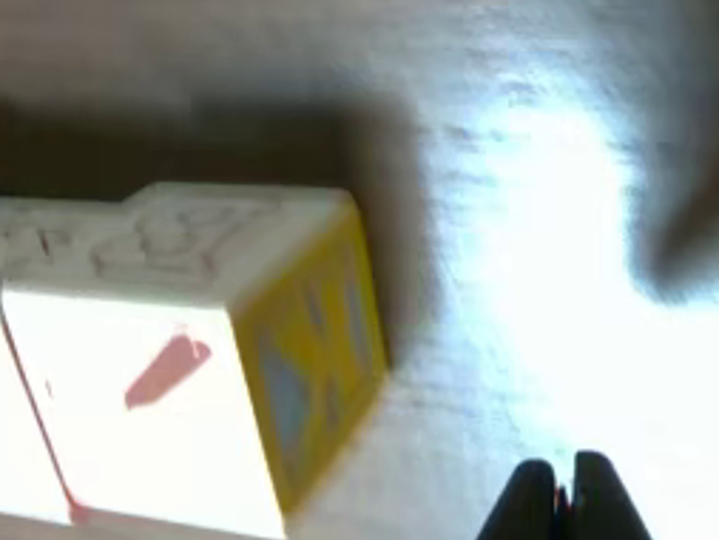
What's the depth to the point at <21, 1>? 13 cm from the camera.
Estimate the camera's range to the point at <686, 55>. That's 9 cm.
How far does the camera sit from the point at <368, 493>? Approximately 14 cm.
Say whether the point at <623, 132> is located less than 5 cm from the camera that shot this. no
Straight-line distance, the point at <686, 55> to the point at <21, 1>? They're about 9 cm apart.
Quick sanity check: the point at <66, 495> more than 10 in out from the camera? no
